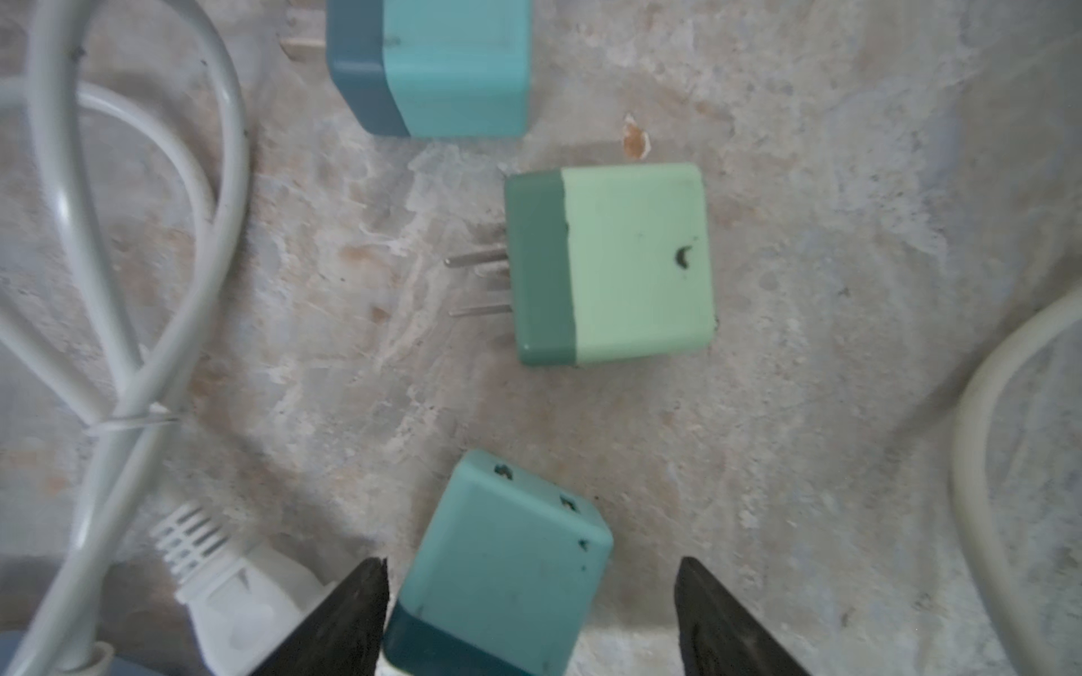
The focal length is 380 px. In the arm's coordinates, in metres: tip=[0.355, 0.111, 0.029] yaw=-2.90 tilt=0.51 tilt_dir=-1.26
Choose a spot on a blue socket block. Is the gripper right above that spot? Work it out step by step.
Blue socket block: pixel (426, 62)
Where the gripper would land: (516, 581)
Gap right in the picture ≈ -0.019 m
Gap up in the picture ≈ 0.112 m
Picture right, in the arm's axes = (cos(yaw), sin(yaw)) = (cos(-2.90), sin(-2.90)) = (-0.971, -0.239)
Picture up, in the arm's axes = (-sin(yaw), cos(yaw)) = (0.239, -0.971)
Move = gap right × picture right + gap up × picture up = -0.019 × (-0.971, -0.239) + 0.112 × (0.239, -0.971) = (0.045, -0.104) m
New position = tip + move = (0.355, 0.111) + (0.045, -0.104) = (0.400, 0.007) m
Length of the move = √(0.045² + (-0.104)²) = 0.113 m
Lined up (within 0.02 m)? 0.113 ≥ 0.02, so no
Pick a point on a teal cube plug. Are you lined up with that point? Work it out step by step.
Teal cube plug: pixel (490, 611)
Where the gripper would land: (516, 581)
Gap right in the picture ≈ -0.006 m
Gap up in the picture ≈ -0.002 m
Picture right, in the arm's axes = (cos(yaw), sin(yaw)) = (cos(-2.90), sin(-2.90)) = (-0.971, -0.239)
Picture up, in the arm's axes = (-sin(yaw), cos(yaw)) = (0.239, -0.971)
Move = gap right × picture right + gap up × picture up = -0.006 × (-0.971, -0.239) + (-0.002) × (0.239, -0.971) = (0.005, 0.003) m
New position = tip + move = (0.355, 0.111) + (0.005, 0.003) = (0.360, 0.114) m
Length of the move = √(0.005² + 0.003²) = 0.006 m
Lined up (within 0.02 m)? 0.006 < 0.02, so yes
